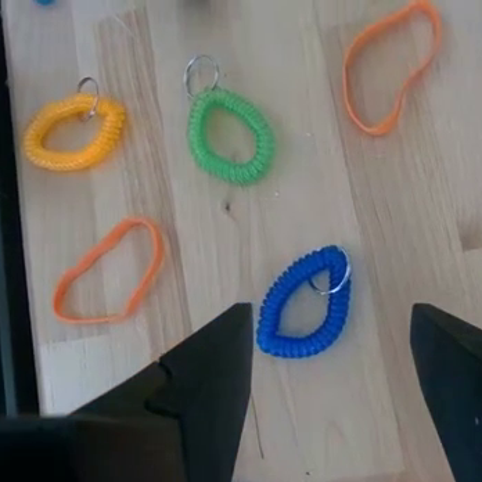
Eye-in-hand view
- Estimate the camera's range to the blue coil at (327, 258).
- 218 mm
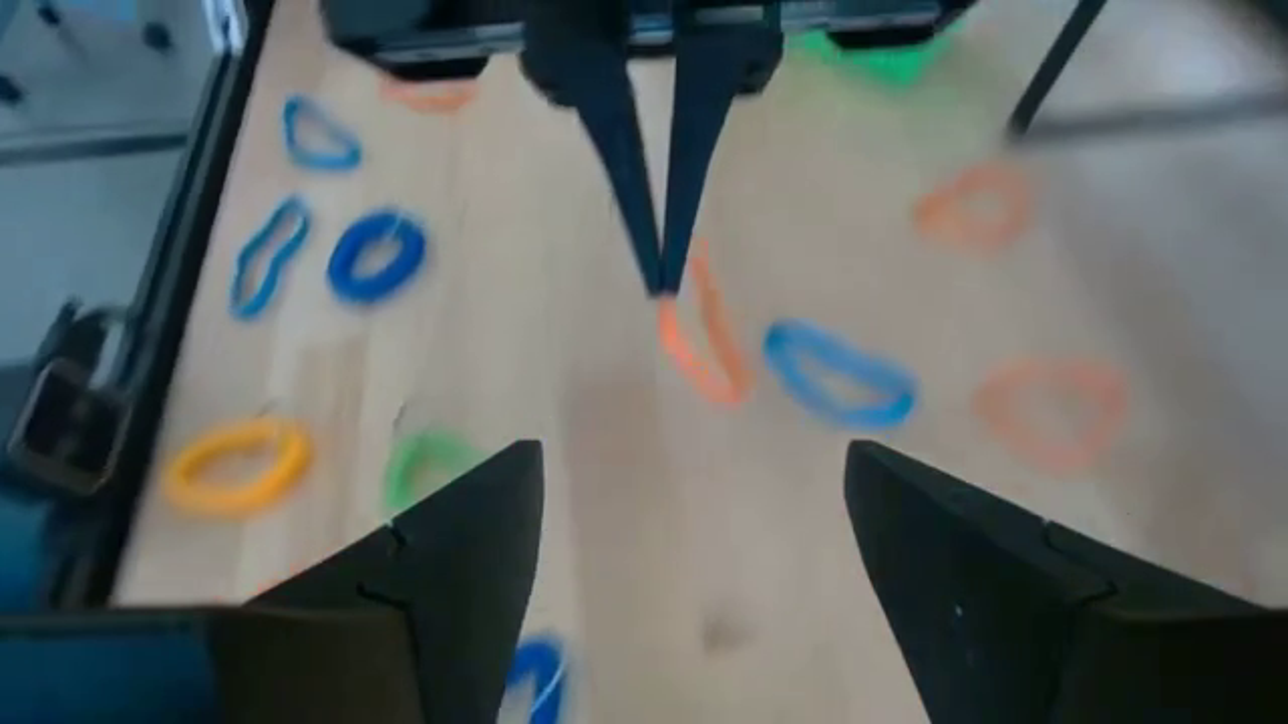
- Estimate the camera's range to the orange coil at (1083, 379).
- 317 mm
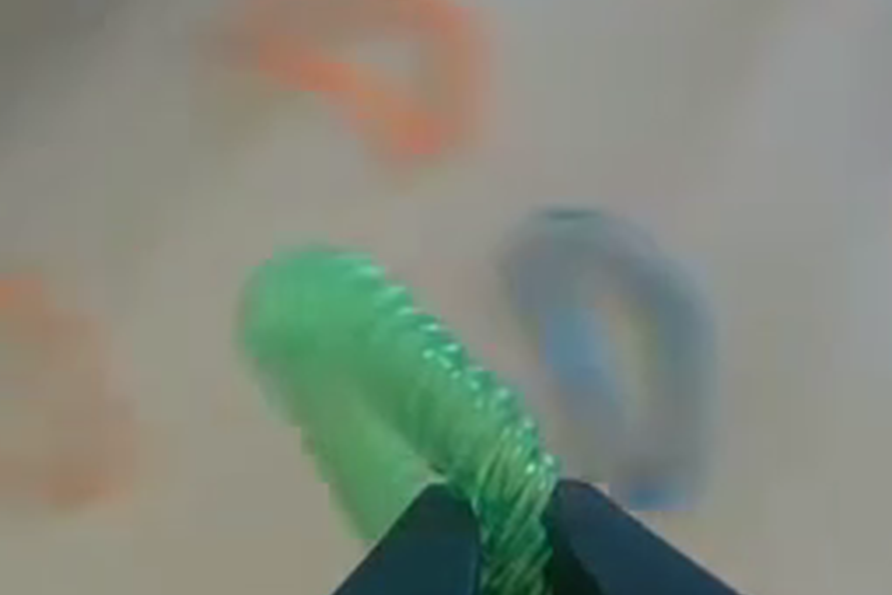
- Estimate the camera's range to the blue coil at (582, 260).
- 285 mm
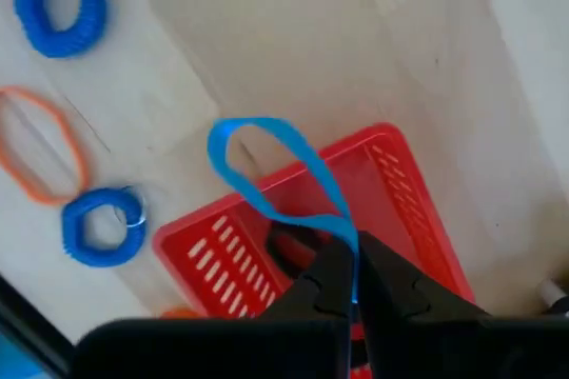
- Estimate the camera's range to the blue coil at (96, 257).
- 205 mm
